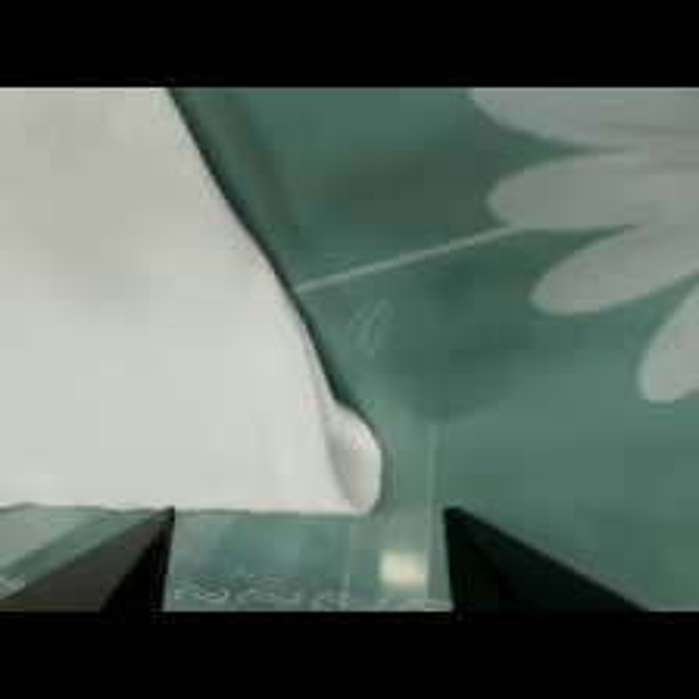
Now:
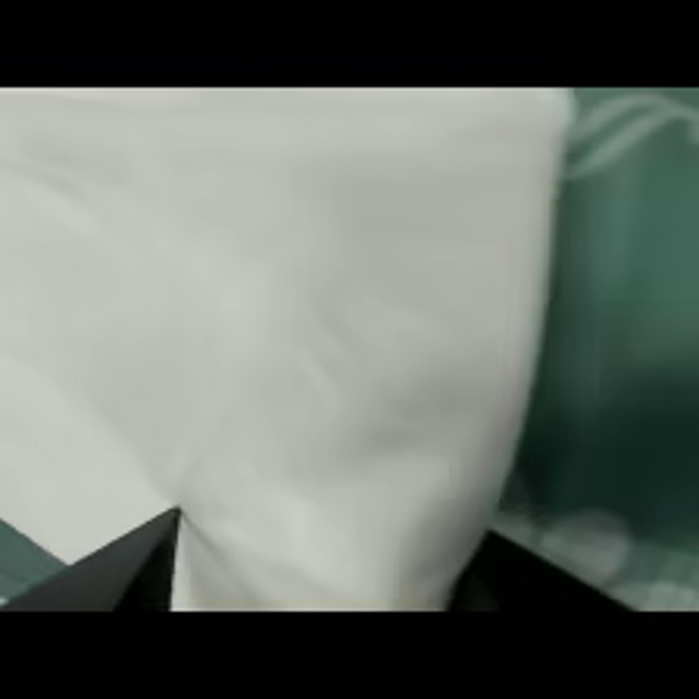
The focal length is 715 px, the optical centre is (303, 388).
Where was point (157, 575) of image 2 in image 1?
on the gripper
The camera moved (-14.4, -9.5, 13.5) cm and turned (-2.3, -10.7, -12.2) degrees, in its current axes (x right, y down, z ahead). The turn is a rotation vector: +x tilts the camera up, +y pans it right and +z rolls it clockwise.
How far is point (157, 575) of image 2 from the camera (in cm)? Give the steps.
Match in image 1: it moves with the camera, so can't triangulate
Depth: about 17.2 cm
